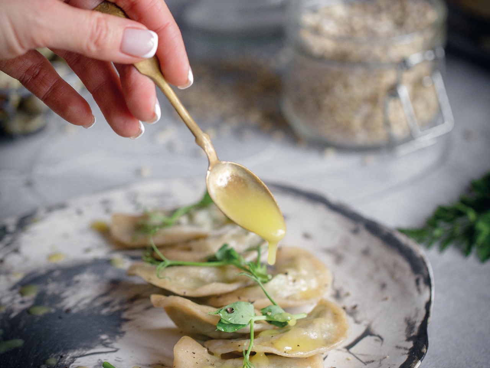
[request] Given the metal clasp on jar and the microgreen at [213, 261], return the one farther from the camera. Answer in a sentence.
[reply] Comparing how far the metal clasp on jar and the microgreen at [213, 261] are from the camera, the farther is the metal clasp on jar.
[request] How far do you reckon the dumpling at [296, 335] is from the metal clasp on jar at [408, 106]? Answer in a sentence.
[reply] The vector from the dumpling at [296, 335] to the metal clasp on jar at [408, 106] has a length of 23.7 cm.
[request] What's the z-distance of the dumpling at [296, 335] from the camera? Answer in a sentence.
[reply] The dumpling at [296, 335] lies at roughly 33.9 cm from the camera.
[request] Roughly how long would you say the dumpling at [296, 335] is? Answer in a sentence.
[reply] Along its longest axis, the dumpling at [296, 335] measures 6.7 cm.
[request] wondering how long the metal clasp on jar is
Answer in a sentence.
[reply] Taking its longest dimension, the metal clasp on jar measures about 7.5 cm.
